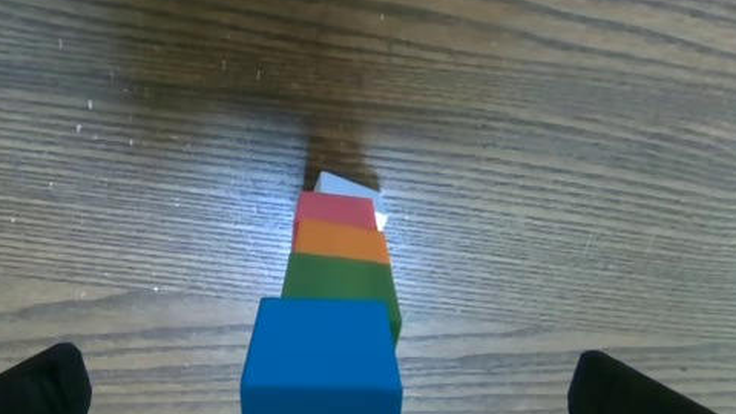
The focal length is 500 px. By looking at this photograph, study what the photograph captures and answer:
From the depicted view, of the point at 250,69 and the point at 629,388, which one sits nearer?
the point at 629,388

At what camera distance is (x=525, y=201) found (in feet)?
0.688

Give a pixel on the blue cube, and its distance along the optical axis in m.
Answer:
(321, 350), 0.092 m

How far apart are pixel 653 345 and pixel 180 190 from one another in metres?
0.222

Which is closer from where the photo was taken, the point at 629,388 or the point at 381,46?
the point at 629,388

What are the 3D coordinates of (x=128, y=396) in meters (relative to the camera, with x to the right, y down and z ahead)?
(-0.115, 0.091, 0.229)

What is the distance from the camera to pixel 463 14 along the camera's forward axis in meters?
0.184

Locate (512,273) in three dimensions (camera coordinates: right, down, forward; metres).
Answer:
(0.062, 0.029, 0.221)

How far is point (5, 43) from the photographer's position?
17.4cm

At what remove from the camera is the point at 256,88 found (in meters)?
0.186

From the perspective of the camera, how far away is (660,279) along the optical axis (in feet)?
0.745

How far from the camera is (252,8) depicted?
0.177 metres

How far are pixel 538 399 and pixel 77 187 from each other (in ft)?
0.750

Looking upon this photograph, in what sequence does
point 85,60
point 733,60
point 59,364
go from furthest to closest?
1. point 733,60
2. point 85,60
3. point 59,364

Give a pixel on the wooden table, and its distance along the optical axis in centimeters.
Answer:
(604, 94), 19.7 centimeters

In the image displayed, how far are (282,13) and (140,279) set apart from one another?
125 millimetres

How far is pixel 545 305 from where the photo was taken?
227 mm

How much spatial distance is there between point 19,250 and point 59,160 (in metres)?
0.047

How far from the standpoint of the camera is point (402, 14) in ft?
0.598
